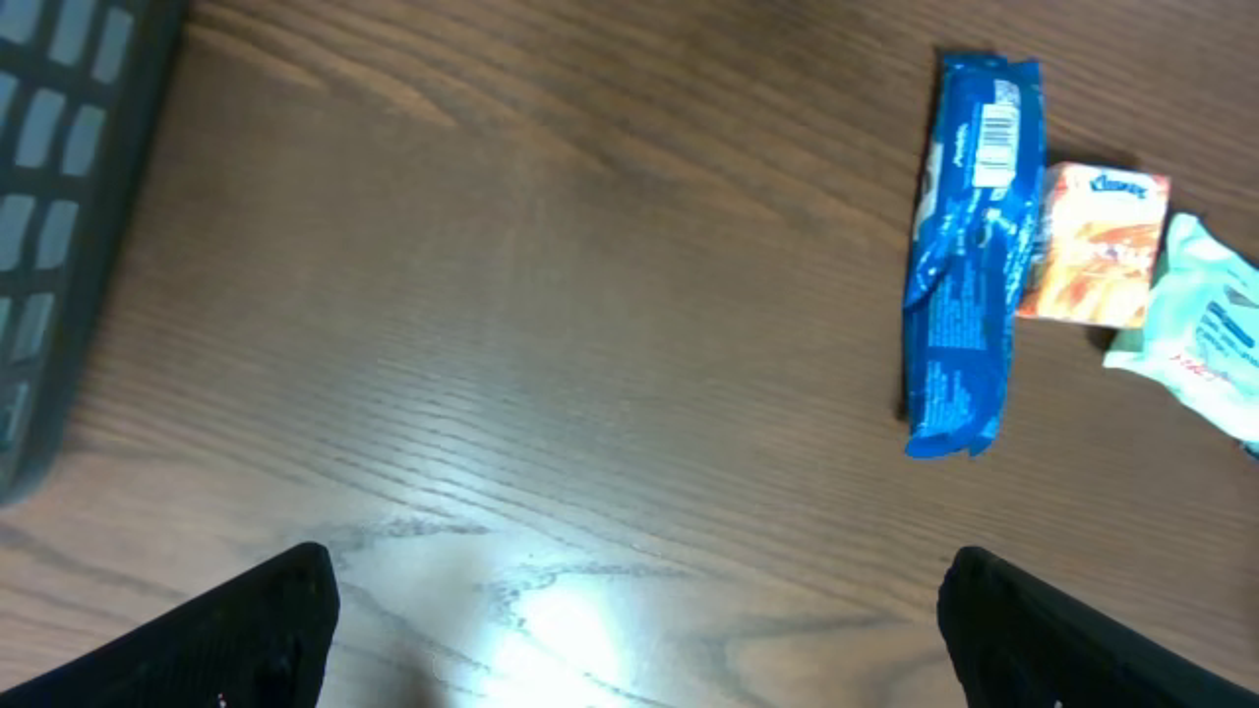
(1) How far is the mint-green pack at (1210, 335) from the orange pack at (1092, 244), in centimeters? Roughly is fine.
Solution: 8 cm
